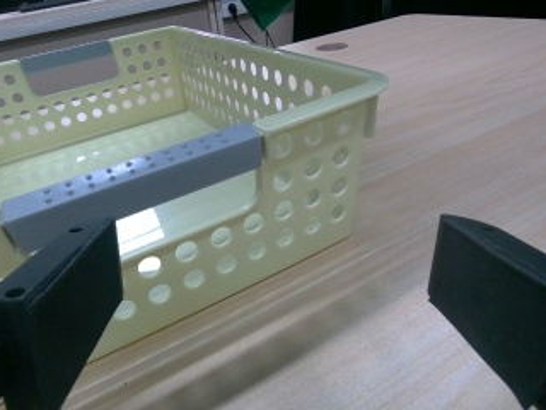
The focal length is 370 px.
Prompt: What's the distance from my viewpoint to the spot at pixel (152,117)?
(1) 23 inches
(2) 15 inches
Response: 2

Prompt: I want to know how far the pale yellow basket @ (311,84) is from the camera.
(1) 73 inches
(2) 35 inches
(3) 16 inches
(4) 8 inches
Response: 4

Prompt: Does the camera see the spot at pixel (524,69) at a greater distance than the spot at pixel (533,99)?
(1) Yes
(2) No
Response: 1

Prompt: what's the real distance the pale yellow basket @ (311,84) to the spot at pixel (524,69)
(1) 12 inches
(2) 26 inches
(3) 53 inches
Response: 1

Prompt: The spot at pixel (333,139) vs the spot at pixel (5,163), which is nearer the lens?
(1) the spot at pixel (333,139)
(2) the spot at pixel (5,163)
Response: 1

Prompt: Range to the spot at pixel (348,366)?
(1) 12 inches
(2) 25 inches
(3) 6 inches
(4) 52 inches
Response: 3

